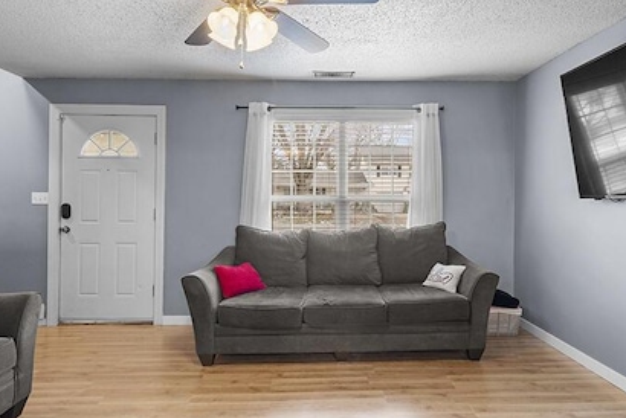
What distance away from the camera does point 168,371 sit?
3556 millimetres

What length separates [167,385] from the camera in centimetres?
329

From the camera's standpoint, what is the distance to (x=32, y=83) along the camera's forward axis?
4.85 m

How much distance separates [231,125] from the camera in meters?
4.88

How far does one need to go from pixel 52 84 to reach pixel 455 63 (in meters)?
3.83

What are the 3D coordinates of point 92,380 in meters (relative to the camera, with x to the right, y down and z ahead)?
(-1.49, 1.17, 3.39)

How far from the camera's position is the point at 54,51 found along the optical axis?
157 inches

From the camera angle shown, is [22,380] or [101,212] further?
[101,212]

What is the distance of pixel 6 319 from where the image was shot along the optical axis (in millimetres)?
2726

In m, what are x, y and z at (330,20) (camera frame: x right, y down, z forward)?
(0.12, -1.26, 3.27)

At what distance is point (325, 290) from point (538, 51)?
2569mm

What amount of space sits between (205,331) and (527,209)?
10.1ft

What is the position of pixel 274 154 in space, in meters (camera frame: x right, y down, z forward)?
(-0.38, -0.54, 4.92)

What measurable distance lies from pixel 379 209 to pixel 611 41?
2413 millimetres

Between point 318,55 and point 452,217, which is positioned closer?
point 318,55

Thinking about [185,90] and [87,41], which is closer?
[87,41]

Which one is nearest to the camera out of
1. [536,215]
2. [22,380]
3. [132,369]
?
[22,380]

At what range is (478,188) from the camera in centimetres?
488

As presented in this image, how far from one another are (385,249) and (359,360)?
3.55 ft

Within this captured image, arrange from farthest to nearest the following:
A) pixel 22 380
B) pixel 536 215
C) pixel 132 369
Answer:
1. pixel 536 215
2. pixel 132 369
3. pixel 22 380

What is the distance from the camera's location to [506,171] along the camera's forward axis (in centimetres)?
488

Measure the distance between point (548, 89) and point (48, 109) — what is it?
464cm

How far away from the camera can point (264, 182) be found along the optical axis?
15.6ft
